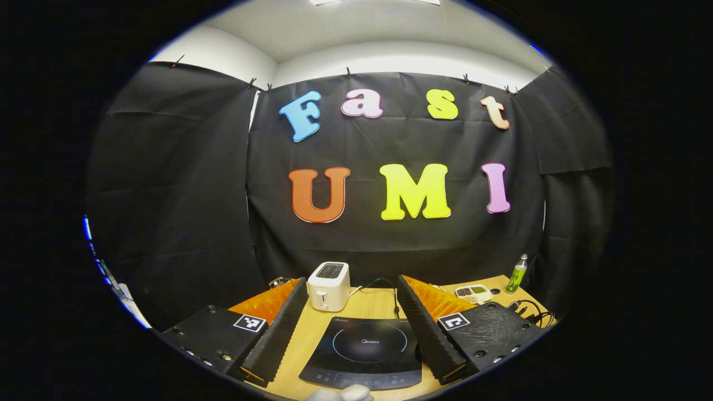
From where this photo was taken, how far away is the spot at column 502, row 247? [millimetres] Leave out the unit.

663

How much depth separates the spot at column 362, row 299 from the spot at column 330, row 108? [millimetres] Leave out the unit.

204

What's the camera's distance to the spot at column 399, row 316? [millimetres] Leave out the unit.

462

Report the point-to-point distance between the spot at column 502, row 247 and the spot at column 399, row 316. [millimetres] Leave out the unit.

677

